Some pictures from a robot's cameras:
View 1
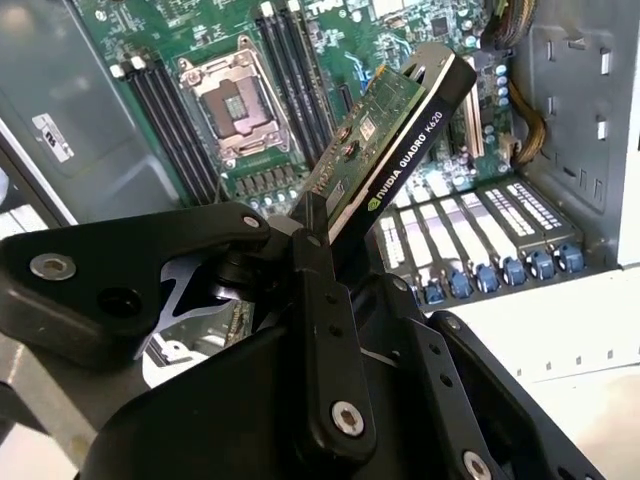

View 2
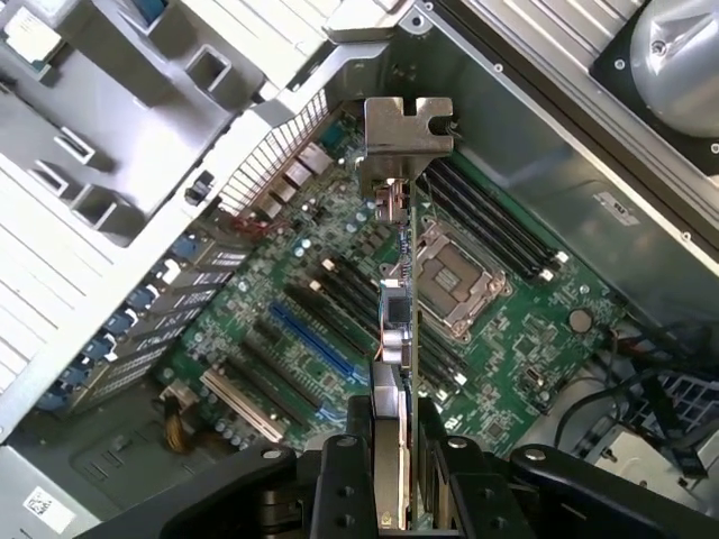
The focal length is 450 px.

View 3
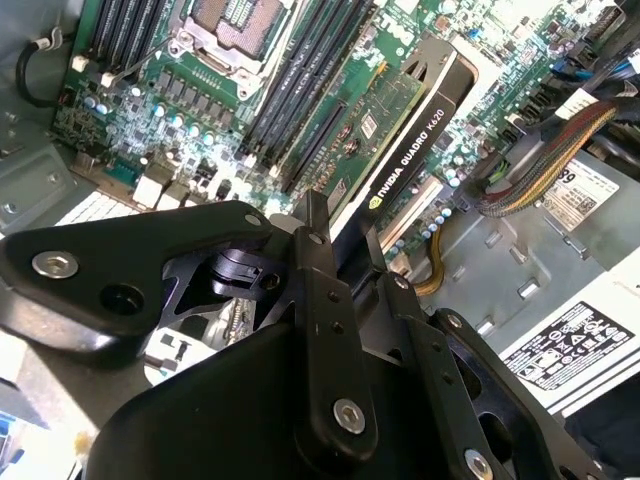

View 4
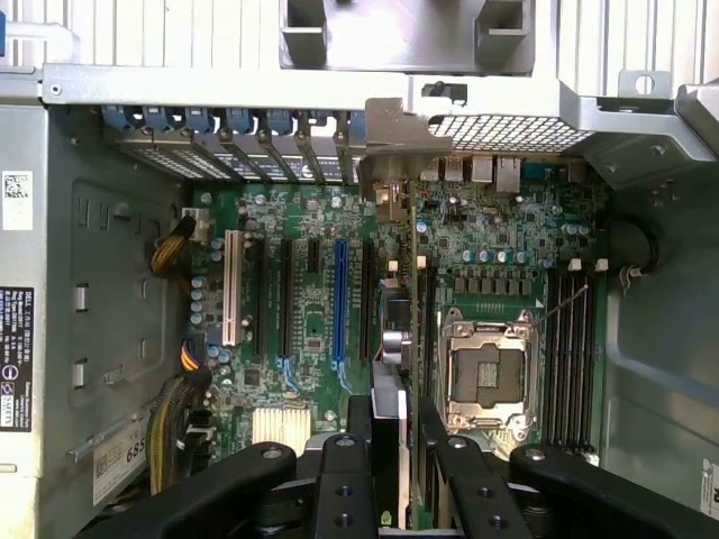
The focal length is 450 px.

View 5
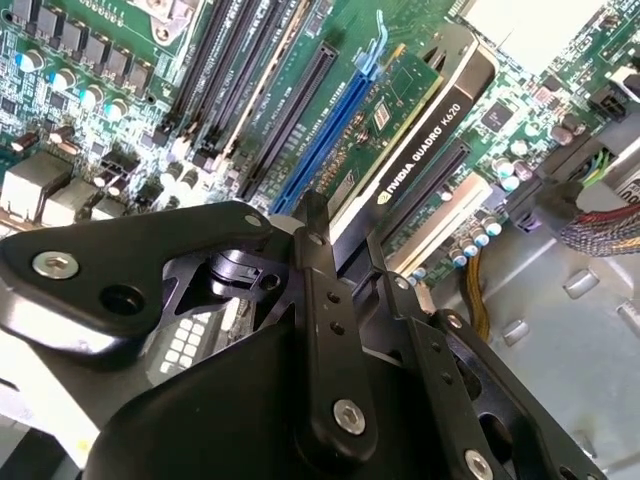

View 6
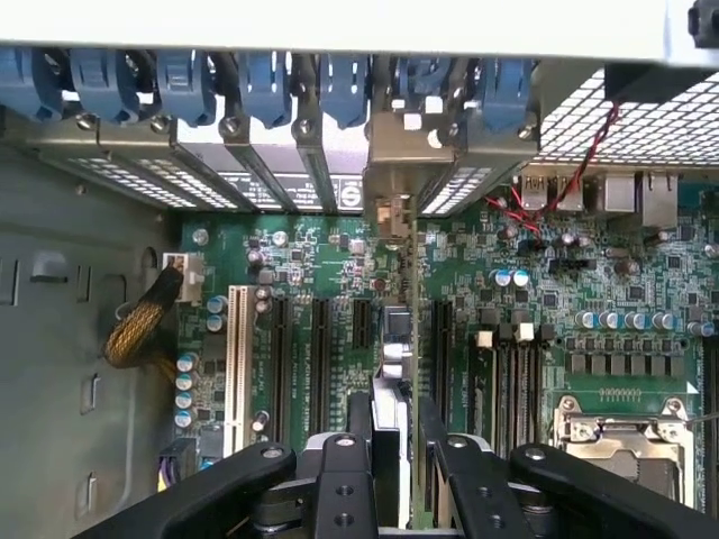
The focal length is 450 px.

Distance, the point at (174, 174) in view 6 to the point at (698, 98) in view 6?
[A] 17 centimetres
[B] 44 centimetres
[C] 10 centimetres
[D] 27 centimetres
[A] 17 centimetres
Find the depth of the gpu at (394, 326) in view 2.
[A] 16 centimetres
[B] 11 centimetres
[A] 16 centimetres
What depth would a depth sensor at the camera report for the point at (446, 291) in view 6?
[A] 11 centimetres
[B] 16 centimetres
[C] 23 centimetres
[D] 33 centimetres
[C] 23 centimetres
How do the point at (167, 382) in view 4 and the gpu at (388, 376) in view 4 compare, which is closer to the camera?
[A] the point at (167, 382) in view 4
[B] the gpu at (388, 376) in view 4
[B] the gpu at (388, 376) in view 4
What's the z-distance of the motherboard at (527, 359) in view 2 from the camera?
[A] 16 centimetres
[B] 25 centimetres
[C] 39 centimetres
[C] 39 centimetres
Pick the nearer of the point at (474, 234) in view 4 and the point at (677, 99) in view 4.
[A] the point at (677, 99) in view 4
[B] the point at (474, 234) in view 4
[A] the point at (677, 99) in view 4
